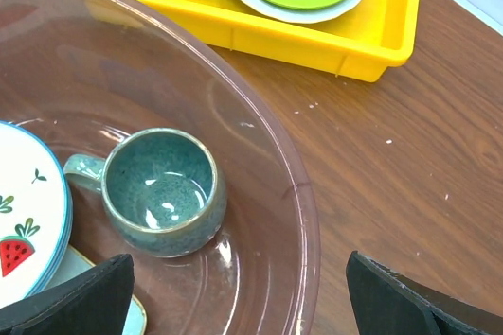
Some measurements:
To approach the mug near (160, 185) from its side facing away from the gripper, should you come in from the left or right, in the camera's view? Left
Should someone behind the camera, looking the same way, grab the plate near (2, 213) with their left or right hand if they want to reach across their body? Right
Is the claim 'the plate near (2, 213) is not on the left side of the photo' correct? No
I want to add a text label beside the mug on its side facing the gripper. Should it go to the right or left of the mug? Right
